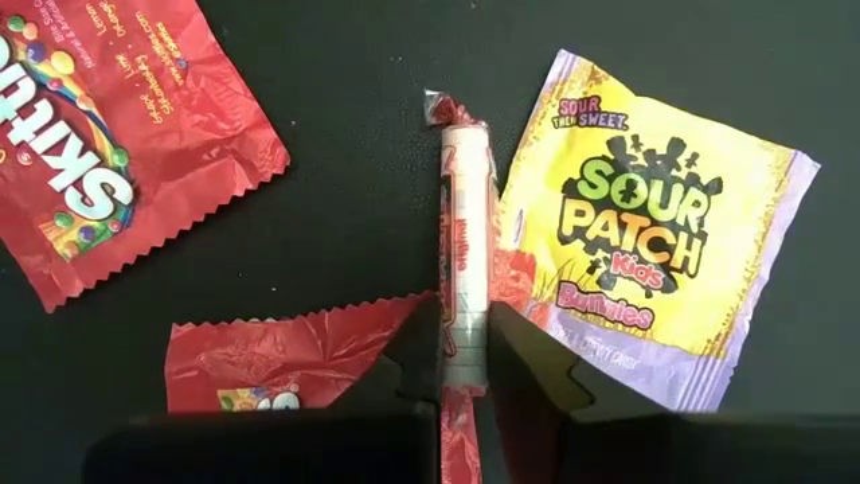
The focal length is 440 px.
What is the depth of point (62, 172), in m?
0.11
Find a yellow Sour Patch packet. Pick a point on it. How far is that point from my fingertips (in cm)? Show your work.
Where the fingertips would meet: at (476, 318), depth ≈ 10.9 cm
Yellow Sour Patch packet: at (652, 196), depth ≈ 11.2 cm
Ahead = object depth − fingertip depth = 11.2 − 10.9 = 0.3 cm
Right of the fingertips ≈ 4.6 cm
Down from the fingertips ≈ -3.1 cm
Distance = √(ahead² + right² + down²) = √(0.3² + 4.6² + (-3.1)²) = 5.6 cm
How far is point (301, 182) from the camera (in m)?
0.12
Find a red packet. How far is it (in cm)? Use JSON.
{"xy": [139, 139], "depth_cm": 11.0}
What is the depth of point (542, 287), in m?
0.11
